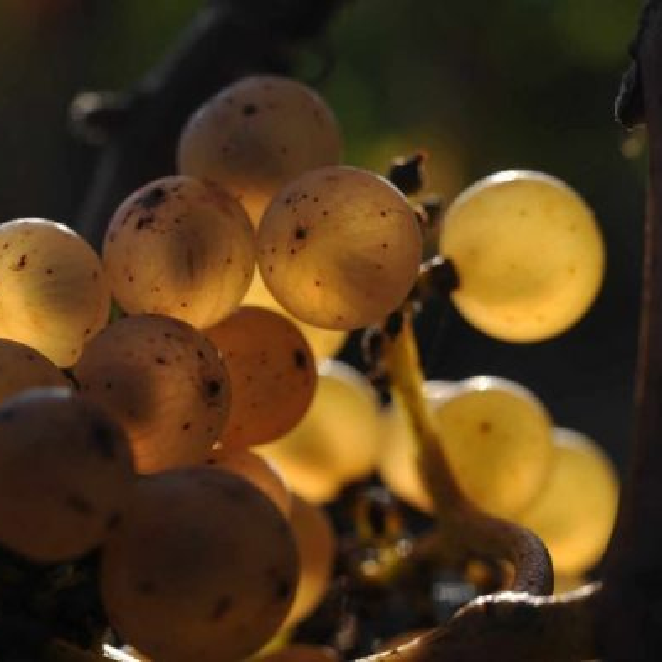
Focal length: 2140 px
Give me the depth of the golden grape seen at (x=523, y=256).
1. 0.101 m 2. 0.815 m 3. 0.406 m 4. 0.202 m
4. 0.202 m
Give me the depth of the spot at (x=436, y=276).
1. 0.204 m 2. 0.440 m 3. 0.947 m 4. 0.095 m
1. 0.204 m
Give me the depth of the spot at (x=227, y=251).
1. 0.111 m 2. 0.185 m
2. 0.185 m
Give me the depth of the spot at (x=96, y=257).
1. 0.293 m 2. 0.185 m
2. 0.185 m
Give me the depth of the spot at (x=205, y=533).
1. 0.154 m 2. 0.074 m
1. 0.154 m
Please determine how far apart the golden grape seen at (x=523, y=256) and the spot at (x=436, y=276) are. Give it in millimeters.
8 mm
